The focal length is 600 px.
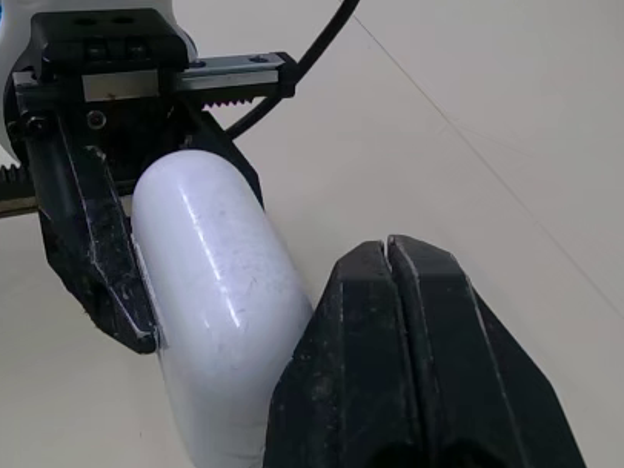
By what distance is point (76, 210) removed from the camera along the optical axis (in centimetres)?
12.3

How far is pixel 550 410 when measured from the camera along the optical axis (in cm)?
6.2

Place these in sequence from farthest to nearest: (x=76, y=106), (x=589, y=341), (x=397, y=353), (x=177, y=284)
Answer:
(x=589, y=341) > (x=76, y=106) > (x=177, y=284) > (x=397, y=353)

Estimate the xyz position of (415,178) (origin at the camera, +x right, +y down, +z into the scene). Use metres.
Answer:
(0.062, -0.033, 0.356)

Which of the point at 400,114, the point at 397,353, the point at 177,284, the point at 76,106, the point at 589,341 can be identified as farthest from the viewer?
the point at 400,114

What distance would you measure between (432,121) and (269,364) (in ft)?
1.123

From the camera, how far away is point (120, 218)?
12.0 centimetres

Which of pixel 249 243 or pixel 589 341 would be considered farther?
pixel 589 341

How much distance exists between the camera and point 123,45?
0.514ft

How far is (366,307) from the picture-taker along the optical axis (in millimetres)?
69

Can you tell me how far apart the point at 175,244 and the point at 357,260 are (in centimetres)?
2.9

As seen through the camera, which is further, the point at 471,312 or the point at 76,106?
the point at 76,106

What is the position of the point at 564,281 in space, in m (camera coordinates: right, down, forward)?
(0.130, 0.025, 0.304)

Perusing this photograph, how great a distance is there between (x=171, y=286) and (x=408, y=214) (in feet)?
0.852

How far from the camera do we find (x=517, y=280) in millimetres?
305

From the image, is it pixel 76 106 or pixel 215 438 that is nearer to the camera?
pixel 215 438

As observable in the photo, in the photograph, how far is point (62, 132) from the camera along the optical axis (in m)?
0.149

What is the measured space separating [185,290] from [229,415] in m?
0.018

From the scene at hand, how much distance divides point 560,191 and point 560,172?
1.8cm

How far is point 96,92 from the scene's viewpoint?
0.156 metres

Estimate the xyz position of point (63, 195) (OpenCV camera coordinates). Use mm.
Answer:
(-53, -8, 130)

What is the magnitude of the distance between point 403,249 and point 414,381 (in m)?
0.022

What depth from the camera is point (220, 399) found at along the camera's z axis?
0.251 feet
